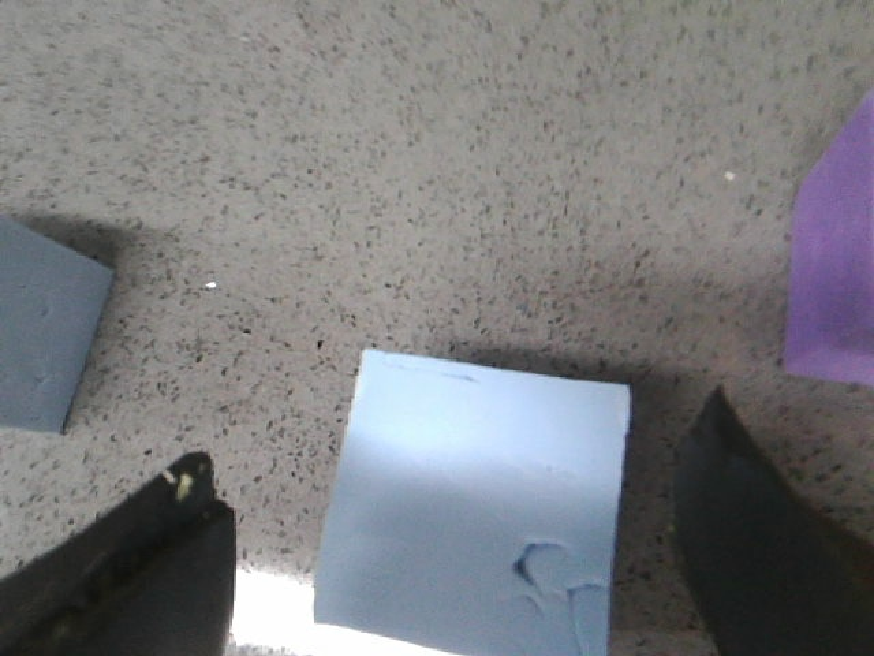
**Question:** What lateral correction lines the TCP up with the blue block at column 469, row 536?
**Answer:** right by 0.4 centimetres

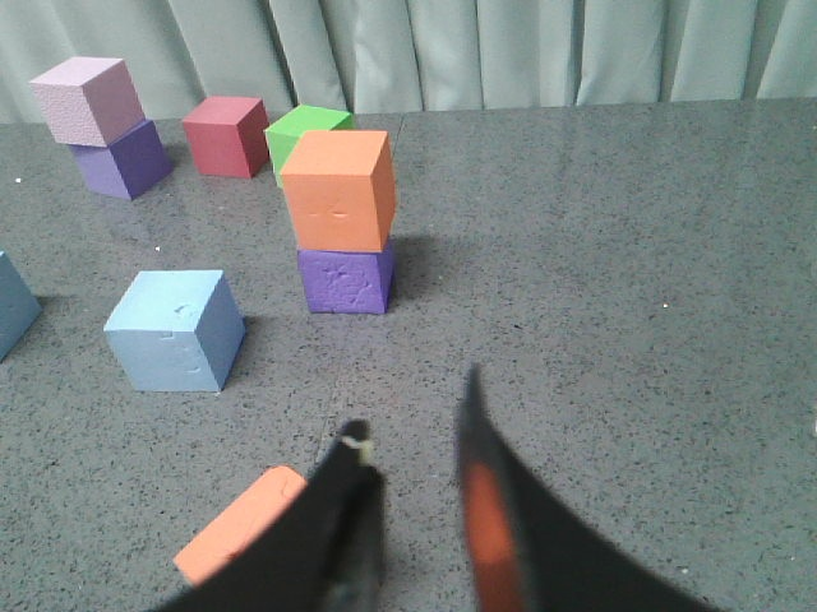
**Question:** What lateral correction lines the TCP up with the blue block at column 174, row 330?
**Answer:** left by 14.9 centimetres

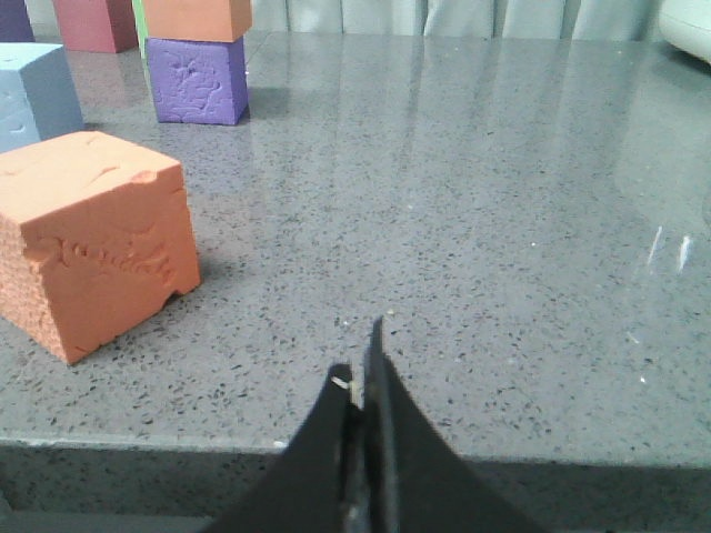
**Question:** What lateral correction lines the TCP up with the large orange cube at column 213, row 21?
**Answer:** left by 9.9 centimetres

